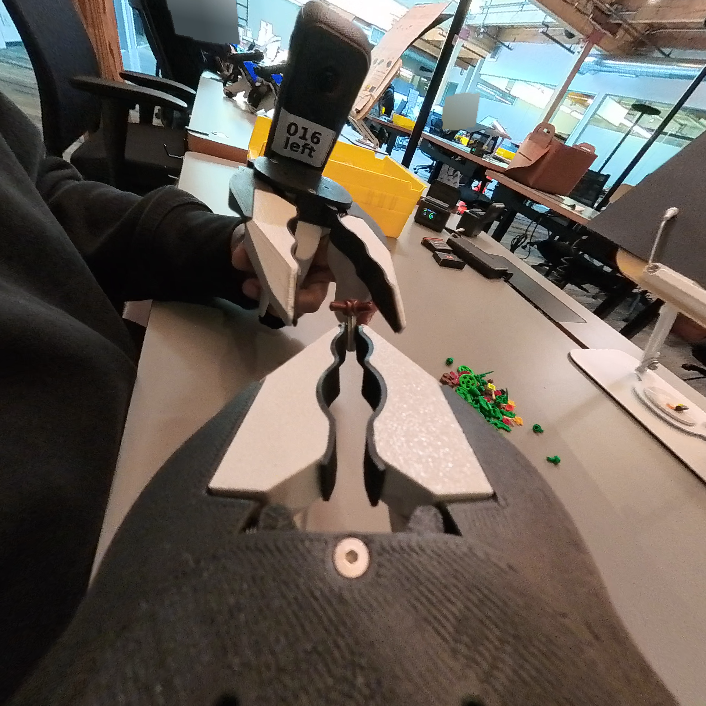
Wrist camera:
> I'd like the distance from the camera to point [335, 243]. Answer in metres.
Approx. 0.197 metres
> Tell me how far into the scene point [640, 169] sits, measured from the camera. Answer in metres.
Approx. 4.932 metres
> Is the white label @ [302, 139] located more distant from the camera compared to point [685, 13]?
Nope
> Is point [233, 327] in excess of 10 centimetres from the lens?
Yep
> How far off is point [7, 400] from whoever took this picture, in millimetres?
Approx. 123 millimetres
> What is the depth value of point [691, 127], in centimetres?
Approx. 495.1 centimetres
